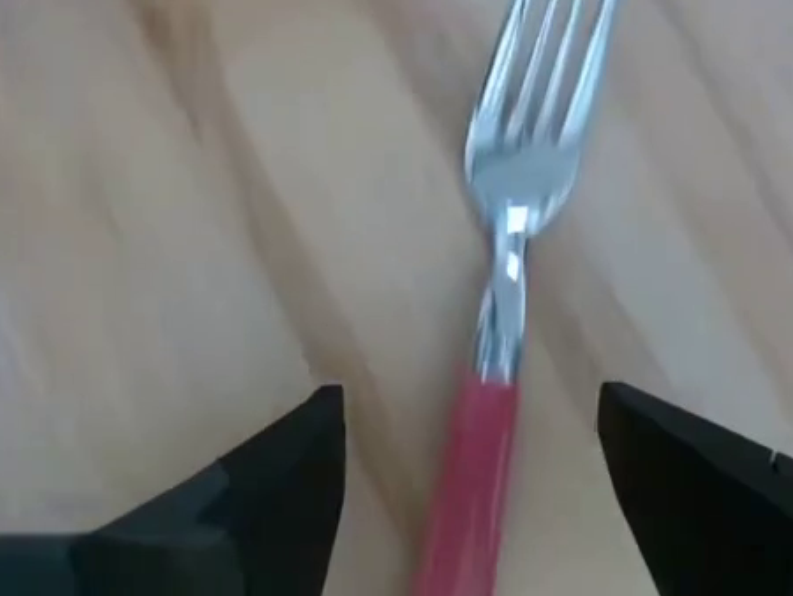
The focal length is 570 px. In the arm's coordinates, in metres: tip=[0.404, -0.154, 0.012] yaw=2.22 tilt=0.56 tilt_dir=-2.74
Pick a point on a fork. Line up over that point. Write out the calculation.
Fork: at (499, 316)
Spot straight below the gripper: (459, 404)
Gap right in the picture ≈ 0.009 m
Gap up in the picture ≈ 0.018 m
Picture right, in the arm's axes = (cos(yaw), sin(yaw)) = (cos(2.22), sin(2.22)) = (-0.605, 0.797)
Picture up, in the arm's axes = (-sin(yaw), cos(yaw)) = (-0.797, -0.605)
Move = gap right × picture right + gap up × picture up = 0.009 × (-0.605, 0.797) + 0.018 × (-0.797, -0.605) = (-0.020, -0.004) m
Target = tip + move = (0.404, -0.154) + (-0.020, -0.004) = (0.384, -0.158) m
Length of the move = √((-0.020)² + (-0.004)²) = 0.02040 m
Lined up to begin with (within 0.02 m)? 0.02040 ≥ 0.02, so no
